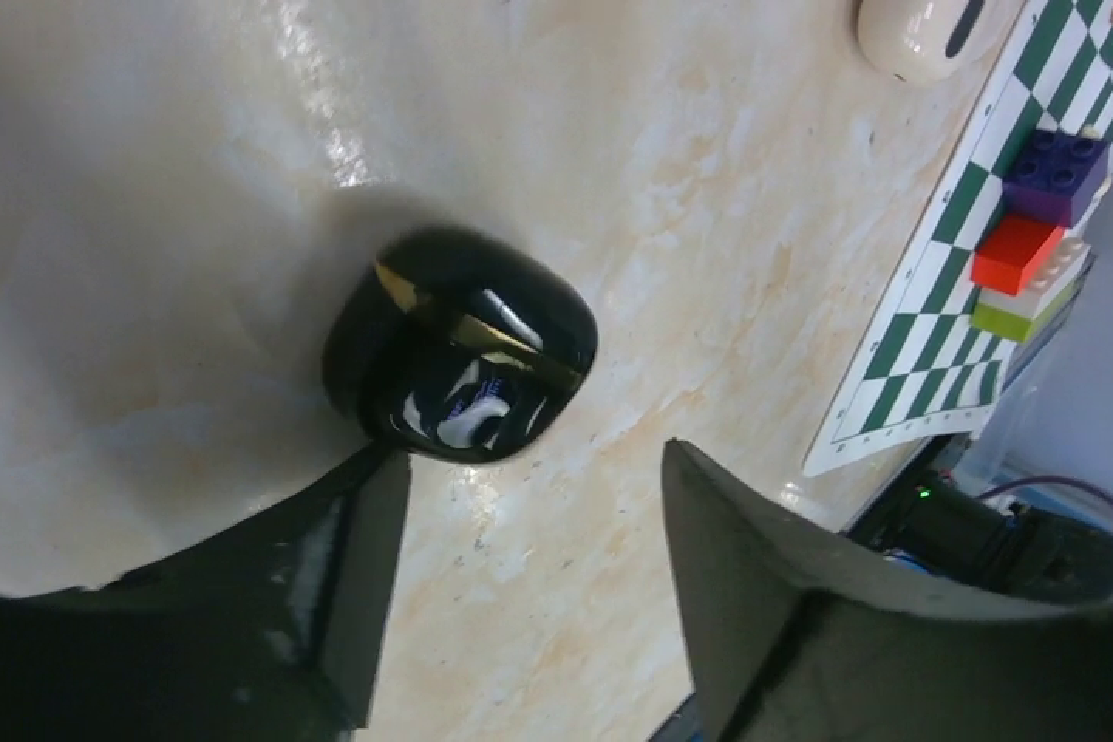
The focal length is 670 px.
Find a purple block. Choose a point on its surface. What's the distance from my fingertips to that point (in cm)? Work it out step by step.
Where the fingertips would meet: pixel (528, 458), depth ≈ 14.9 cm
Purple block: pixel (1061, 166), depth ≈ 32.8 cm
Ahead = object depth - fingertip depth = 32.8 - 14.9 = 17.9 cm
Right of the fingertips ≈ 26.4 cm
Down from the fingertips ≈ -12.1 cm
Distance = √(ahead² + right² + down²) = √(17.9² + 26.4² + (-12.1)²) = 34.1 cm
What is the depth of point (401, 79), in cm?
11.4
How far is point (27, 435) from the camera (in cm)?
10.1
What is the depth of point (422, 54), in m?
0.115
